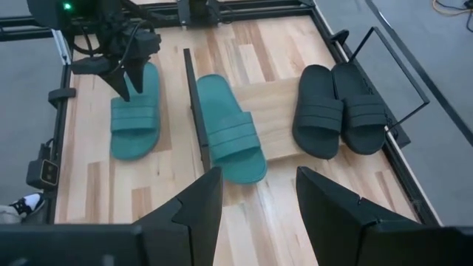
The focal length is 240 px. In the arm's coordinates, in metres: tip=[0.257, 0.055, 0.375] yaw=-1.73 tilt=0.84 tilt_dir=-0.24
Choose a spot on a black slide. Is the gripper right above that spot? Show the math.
Black slide: at (319, 109)
Where the gripper would land: (226, 237)
Error right in the picture ~ 0.184 m
Error up in the picture ~ 0.239 m
Picture right, in the arm's axes = (cos(yaw), sin(yaw)) = (cos(-1.73), sin(-1.73)) = (-0.159, -0.987)
Picture up, in the arm's axes = (-sin(yaw), cos(yaw)) = (0.987, -0.159)
Move = error right * picture right + error up * picture up = 0.184 * (-0.159, -0.987) + 0.239 * (0.987, -0.159) = (0.207, -0.220) m
New position = tip + move = (0.257, 0.055) + (0.207, -0.220) = (0.464, -0.165) m
Length of the move = sqrt(0.207**2 + (-0.220)**2) = 0.302 m
Lined up (within 0.02 m)? 0.302 >= 0.02, so no
